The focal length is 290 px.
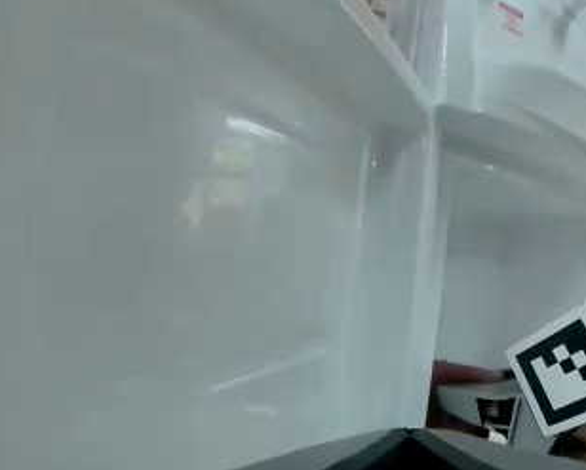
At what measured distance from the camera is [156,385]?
0.11 meters

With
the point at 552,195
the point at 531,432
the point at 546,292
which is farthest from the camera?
the point at 546,292

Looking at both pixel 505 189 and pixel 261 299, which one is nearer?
pixel 261 299

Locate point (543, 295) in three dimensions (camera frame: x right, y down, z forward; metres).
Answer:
(0.351, 0.079, 0.299)

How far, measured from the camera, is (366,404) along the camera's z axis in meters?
0.20

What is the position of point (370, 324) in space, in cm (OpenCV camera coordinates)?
(5.4, 6.6, 20.0)

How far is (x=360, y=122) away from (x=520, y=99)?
0.14 meters

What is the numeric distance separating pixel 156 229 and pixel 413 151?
0.17 metres

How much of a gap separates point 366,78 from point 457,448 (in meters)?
0.18

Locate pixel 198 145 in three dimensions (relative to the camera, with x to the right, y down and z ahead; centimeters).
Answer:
(-3.8, -3.5, 12.2)

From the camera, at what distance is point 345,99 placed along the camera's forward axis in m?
0.17

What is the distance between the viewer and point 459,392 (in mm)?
186

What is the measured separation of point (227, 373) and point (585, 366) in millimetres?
186

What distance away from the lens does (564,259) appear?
10.56 inches

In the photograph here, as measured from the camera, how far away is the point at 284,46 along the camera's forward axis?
13.3cm

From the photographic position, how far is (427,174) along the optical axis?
0.20m

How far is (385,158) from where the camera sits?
0.20 m

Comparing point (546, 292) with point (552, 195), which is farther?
point (546, 292)

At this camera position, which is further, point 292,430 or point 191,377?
point 292,430

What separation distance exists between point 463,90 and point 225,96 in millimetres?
178

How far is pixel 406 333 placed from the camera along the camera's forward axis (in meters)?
0.19

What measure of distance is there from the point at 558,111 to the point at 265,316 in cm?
28.3

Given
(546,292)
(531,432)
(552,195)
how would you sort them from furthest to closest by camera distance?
1. (546,292)
2. (552,195)
3. (531,432)
